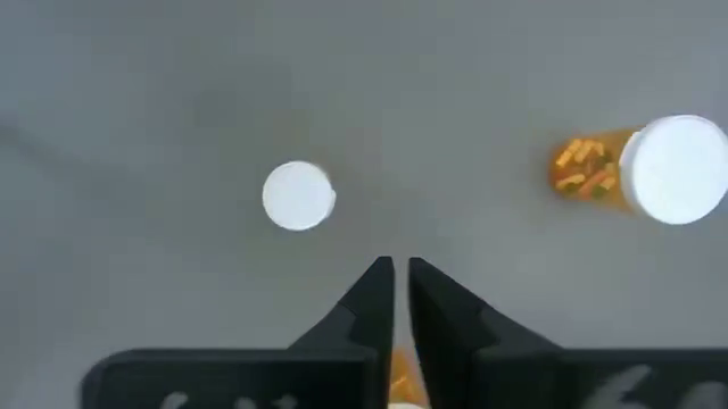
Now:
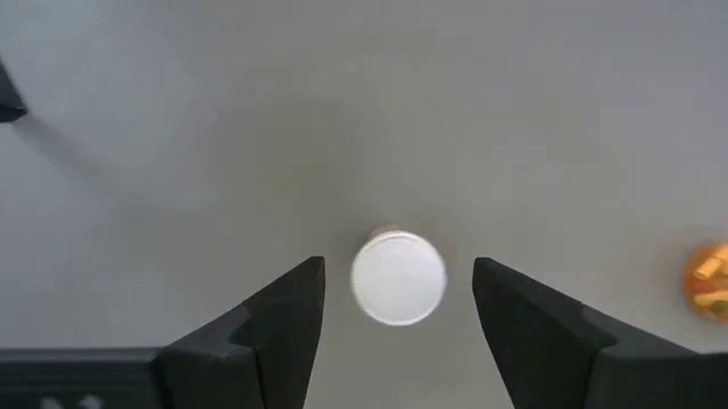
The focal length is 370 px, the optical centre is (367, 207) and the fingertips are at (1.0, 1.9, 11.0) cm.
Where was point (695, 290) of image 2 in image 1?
[556, 178]
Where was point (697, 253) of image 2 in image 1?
[556, 150]
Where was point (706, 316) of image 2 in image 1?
[567, 197]
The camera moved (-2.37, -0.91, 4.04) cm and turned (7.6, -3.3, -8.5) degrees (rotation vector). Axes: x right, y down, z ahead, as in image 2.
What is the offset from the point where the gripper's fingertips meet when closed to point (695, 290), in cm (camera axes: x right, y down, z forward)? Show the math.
In image 1: (556, 178)
Lens distortion: small
Corrected for the turn = (556, 178) rotated by (-7.6, 3.3, 8.5) degrees = (583, 258)
Disparity in x = 583 - 695 = -112 px
Pixels from centre = 583 - 367 = 216 px
Depth = (focal length * move right - pixels from centre * move ahead) / disparity = (370 * (-2.37) - 216 * 4.04) / (-112) = (-876.9 - 872.64) / (-112) = -1749.54 / (-112) = 15.6 cm
Right of the camera ≈ 14.1 cm
Down from the camera ≈ 3.5 cm
From the fingertips = (right, down, depth) - fingertips = (14.1, 3.5, 15.6) - (1.0, 1.9, 11.0) = (13.1, 1.6, 4.6) cm
If I closed now, would that point be between the fingertips? no
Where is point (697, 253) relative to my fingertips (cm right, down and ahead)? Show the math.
In image 1: (556, 150)
Lens distortion: small
Corrected for the turn = (556, 150) rotated by (-7.6, 3.3, 8.5) degrees = (585, 229)
Disparity in x = 585 - 697 = -112 px
Pixels from centre = 585 - 367 = 218 px
Depth = (focal length * move right - pixels from centre * move ahead) / disparity = (370 * (-2.37) - 218 * 4.04) / (-112) = (-876.9 - 880.72) / (-112) = -1757.62 / (-112) = 15.7 cm
Right of the camera ≈ 14.2 cm
Down from the camera ≈ 2.0 cm
From the fingertips = (right, down, depth) - fingertips = (14.2, 2.0, 15.7) - (1.0, 1.9, 11.0) = (13.2, 0.1, 4.7) cm
If I closed now, would that point be between the fingertips? no
